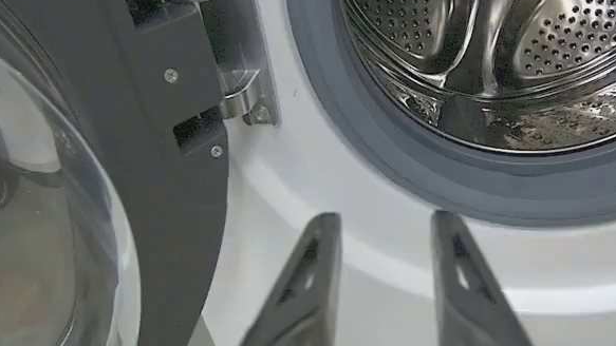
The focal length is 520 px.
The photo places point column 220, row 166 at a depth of 34.3 cm.
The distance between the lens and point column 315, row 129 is 38.3 cm.
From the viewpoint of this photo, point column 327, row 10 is 32.9 cm away.
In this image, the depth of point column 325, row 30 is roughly 33.6 cm.
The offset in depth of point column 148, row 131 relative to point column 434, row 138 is -13.4 cm.
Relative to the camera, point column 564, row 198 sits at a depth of 36.5 cm.
